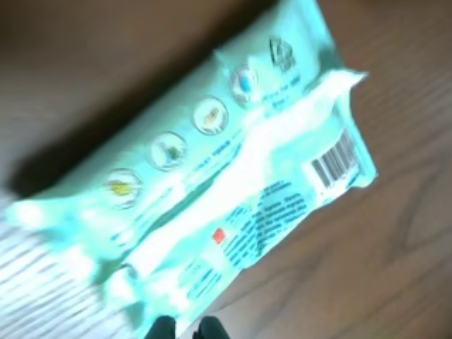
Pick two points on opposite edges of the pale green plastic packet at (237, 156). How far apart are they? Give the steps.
Physical size: about 12.4 cm
Edges: (88, 276), (347, 69)
Size in pixels = sqrt((347 - 88)^2 + (276 - 69)^2) = 332 px
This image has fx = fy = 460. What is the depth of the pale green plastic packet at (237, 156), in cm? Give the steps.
Depth = focal length * physical size / size in pixels = 460 * 12.4 / 332 = 17.2 cm
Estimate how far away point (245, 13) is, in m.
0.170
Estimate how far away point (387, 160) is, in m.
0.232
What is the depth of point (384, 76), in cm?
21.2
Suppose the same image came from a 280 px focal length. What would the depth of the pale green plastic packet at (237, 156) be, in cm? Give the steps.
Depth = focal length * physical size / size in pixels = 280 * 12.4 / 332 = 10.5 cm
